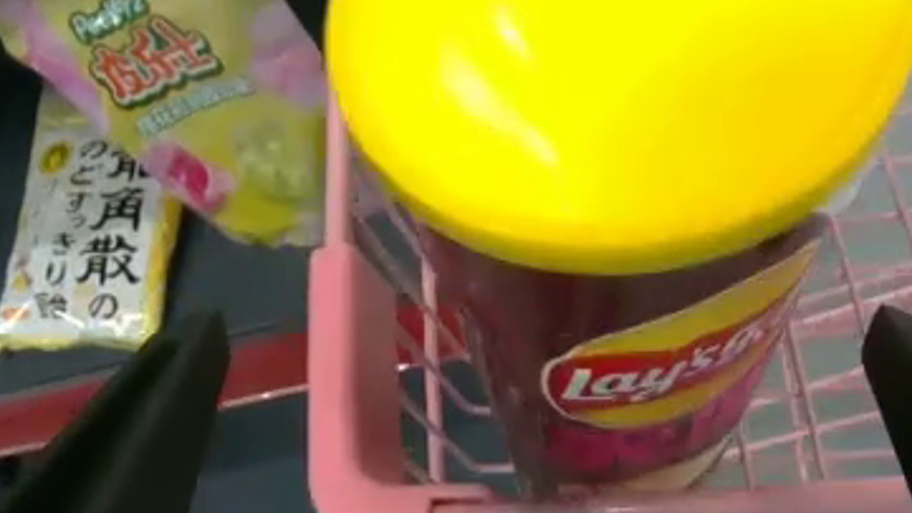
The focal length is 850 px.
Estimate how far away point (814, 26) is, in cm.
8.6
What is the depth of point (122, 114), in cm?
43.6
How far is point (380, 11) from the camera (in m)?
0.10
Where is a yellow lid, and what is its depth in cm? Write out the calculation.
Location: (617, 72)
Edge pixels: (337, 92), (900, 92)
Size in pixels = 900 − 337 = 563 px
Actual size ≈ 6.2 cm
Distance = focal length × actual size / size in pixels = 850 × 6.2 / 563 = 9.4 cm
